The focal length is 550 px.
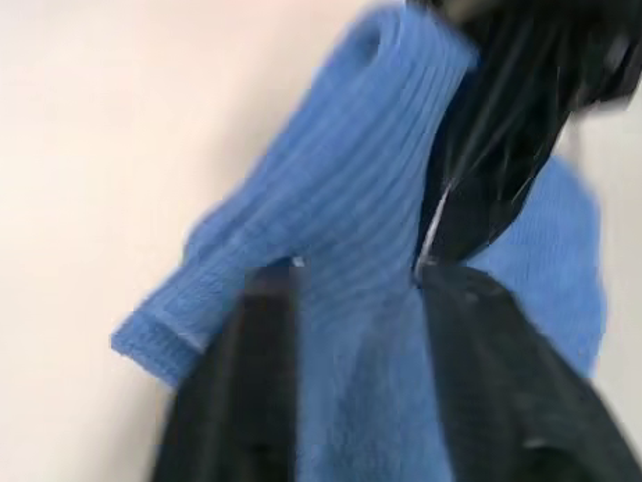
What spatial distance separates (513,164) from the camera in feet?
0.389

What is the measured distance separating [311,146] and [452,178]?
0.030 metres

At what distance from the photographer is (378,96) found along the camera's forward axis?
0.104 metres

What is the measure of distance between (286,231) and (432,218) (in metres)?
0.031

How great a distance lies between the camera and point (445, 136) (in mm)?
113

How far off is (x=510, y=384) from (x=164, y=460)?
42 millimetres

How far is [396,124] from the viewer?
106 mm

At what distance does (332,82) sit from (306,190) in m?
0.027

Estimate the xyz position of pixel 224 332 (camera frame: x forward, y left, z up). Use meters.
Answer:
(0.076, 0.013, -0.013)

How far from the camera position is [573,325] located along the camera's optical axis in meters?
0.174

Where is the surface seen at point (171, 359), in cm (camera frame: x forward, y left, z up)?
(9.8, 2.7, -2.1)

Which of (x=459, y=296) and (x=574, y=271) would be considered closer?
(x=459, y=296)

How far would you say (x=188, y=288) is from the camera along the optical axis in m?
0.098

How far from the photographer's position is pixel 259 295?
8.2 cm

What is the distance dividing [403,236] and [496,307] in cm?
3.7

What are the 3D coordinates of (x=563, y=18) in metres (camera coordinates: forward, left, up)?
(0.126, -0.057, 0.052)

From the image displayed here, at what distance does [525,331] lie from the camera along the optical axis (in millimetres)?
74

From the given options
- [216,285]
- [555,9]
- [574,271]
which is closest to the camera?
[216,285]

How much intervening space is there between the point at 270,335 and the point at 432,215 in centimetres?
5.1

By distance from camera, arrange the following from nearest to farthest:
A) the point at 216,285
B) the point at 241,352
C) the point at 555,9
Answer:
1. the point at 241,352
2. the point at 216,285
3. the point at 555,9

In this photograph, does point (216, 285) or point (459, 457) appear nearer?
point (459, 457)

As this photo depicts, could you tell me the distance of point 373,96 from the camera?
0.104 meters

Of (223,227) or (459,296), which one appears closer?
(459,296)
